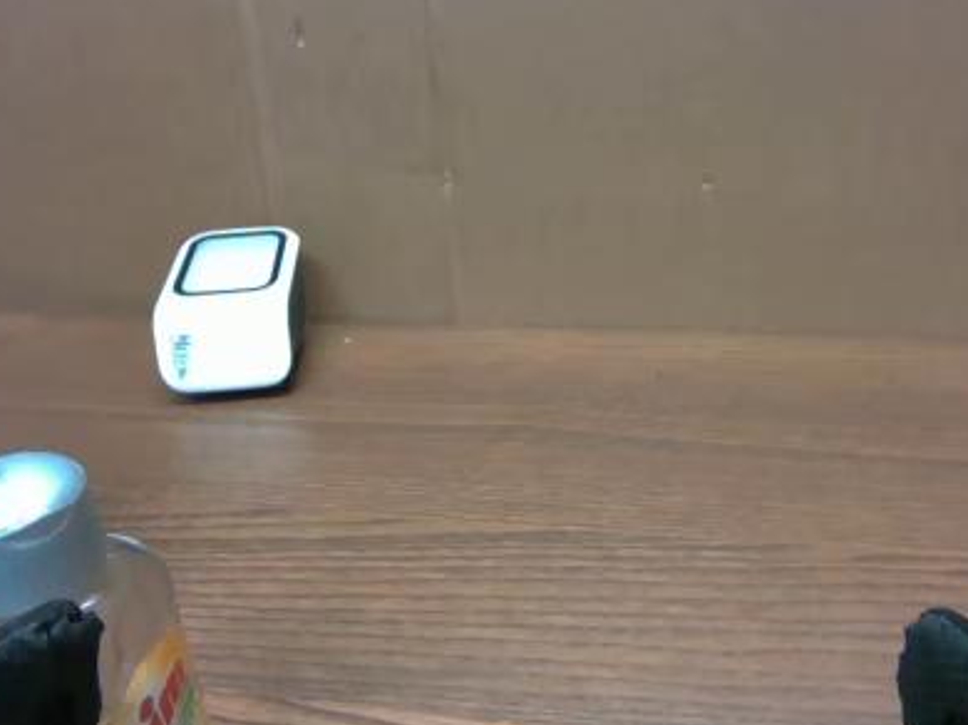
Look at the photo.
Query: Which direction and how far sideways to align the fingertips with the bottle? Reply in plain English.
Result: Measured sideways from the fingers, the position of the bottle is 10.4 centimeters to the left.
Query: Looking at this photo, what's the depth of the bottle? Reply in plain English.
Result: In this image, the depth of the bottle is roughly 16.8 centimeters.
